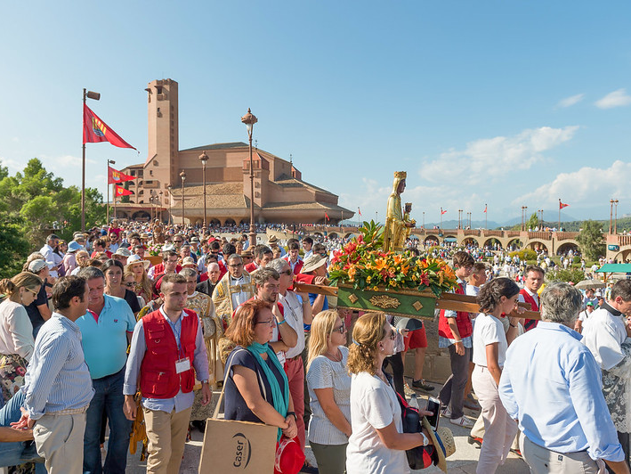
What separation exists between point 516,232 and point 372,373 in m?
68.5

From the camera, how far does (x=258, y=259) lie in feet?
21.9

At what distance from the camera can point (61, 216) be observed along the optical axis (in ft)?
152

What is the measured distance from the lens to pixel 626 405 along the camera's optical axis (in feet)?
10.8

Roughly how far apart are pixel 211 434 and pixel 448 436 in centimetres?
163

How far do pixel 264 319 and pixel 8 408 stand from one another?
207 cm

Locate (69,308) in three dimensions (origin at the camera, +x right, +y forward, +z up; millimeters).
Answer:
(-1766, 3028, -517)

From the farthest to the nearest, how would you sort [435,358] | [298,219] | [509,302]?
[298,219] → [435,358] → [509,302]

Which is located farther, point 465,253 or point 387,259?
point 465,253

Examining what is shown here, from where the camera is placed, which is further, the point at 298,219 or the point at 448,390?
the point at 298,219

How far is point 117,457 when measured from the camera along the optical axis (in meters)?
3.61

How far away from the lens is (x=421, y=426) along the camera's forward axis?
102 inches

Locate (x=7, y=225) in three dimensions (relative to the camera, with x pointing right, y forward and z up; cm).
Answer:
(-1363, 1868, 49)

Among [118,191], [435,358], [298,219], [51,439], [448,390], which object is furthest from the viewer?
[298,219]

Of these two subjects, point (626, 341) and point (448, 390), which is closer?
point (626, 341)

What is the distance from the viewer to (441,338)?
5743 mm

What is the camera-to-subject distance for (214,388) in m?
5.56

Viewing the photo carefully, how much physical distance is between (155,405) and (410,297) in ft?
7.82

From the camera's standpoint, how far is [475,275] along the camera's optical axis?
548cm

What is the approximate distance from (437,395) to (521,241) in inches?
2466

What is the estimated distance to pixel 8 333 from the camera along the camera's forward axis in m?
3.98

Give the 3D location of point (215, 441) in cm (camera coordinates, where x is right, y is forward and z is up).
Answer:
(-58, 242, -119)

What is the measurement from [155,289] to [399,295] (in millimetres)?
4120
